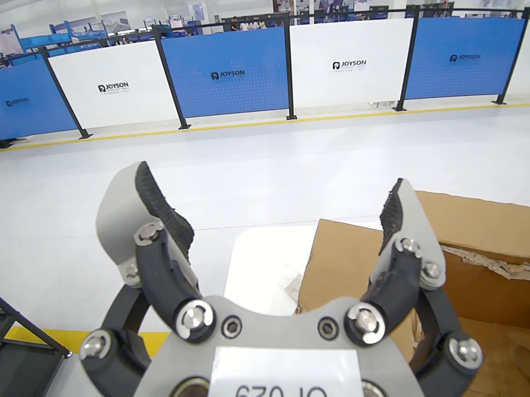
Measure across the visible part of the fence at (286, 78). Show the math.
Physical size ≈ 112.3 cm
Edges: (282, 15), (289, 119)
Size in pixels = √((289 - 282)² + (119 - 15)²) = 104 px
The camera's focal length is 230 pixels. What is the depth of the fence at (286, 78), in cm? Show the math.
Distance from the camera = focal length · physical size / size in pixels = 230 · 112.3 / 104 = 248.4 cm
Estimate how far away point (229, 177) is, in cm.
188.0
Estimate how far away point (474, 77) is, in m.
2.714
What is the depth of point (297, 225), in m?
1.389
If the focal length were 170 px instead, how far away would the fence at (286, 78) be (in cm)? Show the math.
Distance from the camera = focal length · physical size / size in pixels = 170 · 112.3 / 104 = 183.6 cm
